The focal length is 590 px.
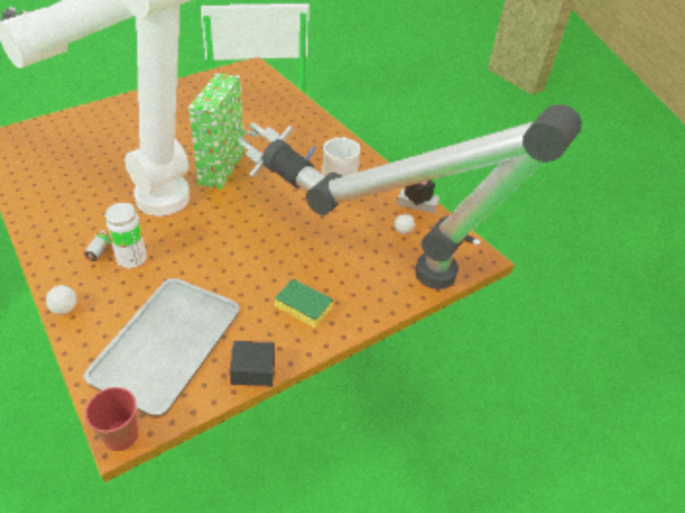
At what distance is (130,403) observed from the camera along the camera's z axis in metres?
0.90

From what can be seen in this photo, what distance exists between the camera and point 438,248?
113.3 cm

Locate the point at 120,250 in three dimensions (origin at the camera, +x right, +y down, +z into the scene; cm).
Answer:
(-44.3, -1.2, 114.1)

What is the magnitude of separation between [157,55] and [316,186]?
1.246ft

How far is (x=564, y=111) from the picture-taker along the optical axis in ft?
2.96

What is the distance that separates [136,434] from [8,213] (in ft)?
2.23

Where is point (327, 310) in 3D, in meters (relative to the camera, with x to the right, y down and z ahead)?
(-0.030, 0.102, 1.130)

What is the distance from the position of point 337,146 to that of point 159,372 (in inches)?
27.51

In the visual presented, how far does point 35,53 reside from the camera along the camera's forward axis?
114.3 cm

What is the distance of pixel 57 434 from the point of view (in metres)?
1.85

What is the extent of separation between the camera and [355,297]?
1.17m

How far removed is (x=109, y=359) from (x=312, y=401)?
109.0 cm

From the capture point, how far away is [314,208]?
1.19 m

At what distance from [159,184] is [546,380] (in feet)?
5.06

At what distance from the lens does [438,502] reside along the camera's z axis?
5.960 feet

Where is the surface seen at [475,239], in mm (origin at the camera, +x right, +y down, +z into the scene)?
(279, -39, 1307)

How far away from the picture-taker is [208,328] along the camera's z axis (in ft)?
3.56
